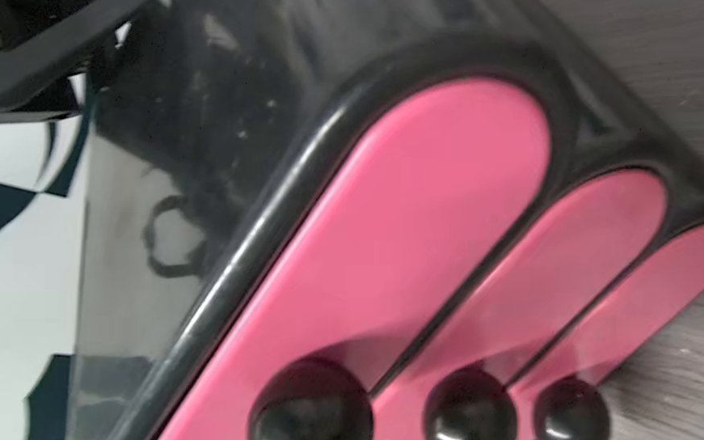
Q: does the camera sit more than 9 centimetres from the drawer knobs near [313, 425]
(yes/no)
A: yes
Q: closer to camera: pixel [10, 315] or pixel [363, 299]?
A: pixel [363, 299]
Q: Is it more than 5 centimetres from the camera to pixel [280, 269]? (yes/no)
A: yes
Q: Who is nearer to the camera, pixel [443, 150] or pixel [238, 120]?
A: pixel [443, 150]
Q: I'd like the distance from the camera to pixel [533, 184]. Report lengths in centimeters.
A: approx. 12.0 centimetres
Q: Taking depth into account, what's the distance between the drawer knobs near [313, 425] and pixel [533, 184]? Report lengths in centimeters.
A: approx. 7.2 centimetres
Q: Estimate how far from the lens pixel [385, 12] is. Report lengths in centimeters.
A: approx. 11.0 centimetres
Q: Pixel [443, 150] and pixel [280, 269]: distance? Report lengths in centimeters.
A: approx. 4.2 centimetres
